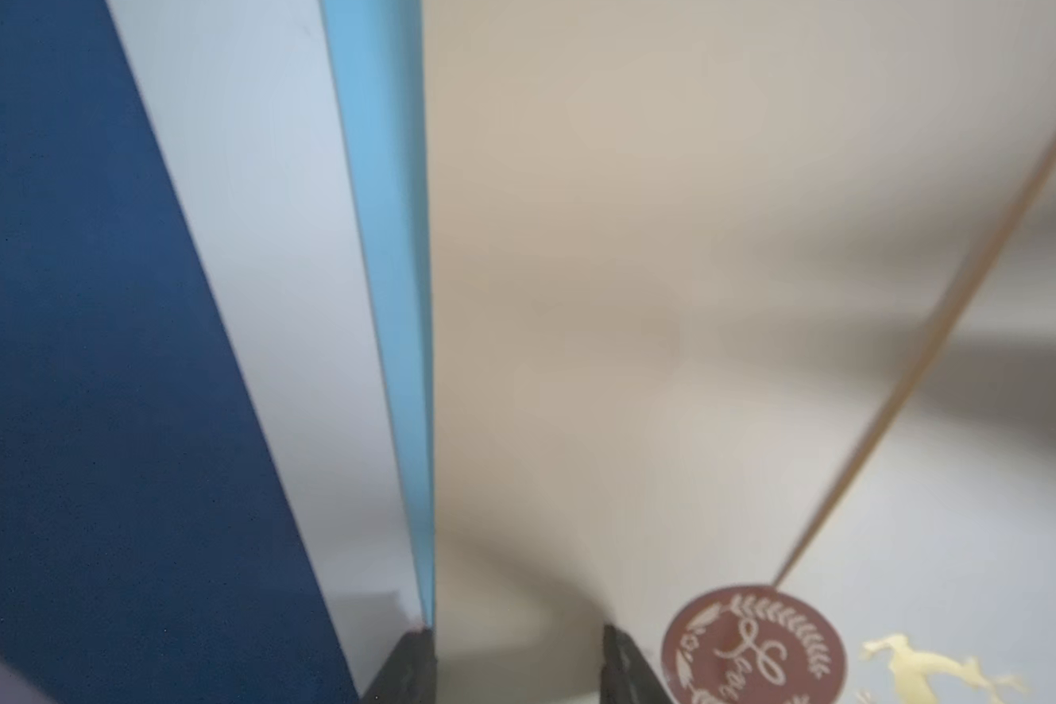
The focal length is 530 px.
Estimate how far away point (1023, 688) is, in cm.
9.7
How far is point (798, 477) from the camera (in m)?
0.092
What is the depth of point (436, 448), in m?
0.091
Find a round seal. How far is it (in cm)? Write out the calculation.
Location: (754, 657)
Opposite edges: (670, 625), (838, 699)
Size in the image = √((838 − 670)² + (699 − 625)²) = 184 px
Physical size ≈ 3.6 cm
Distance from the camera = focal length × physical size ÷ size in the image = 530 × 3.6 ÷ 184 = 10.4 cm
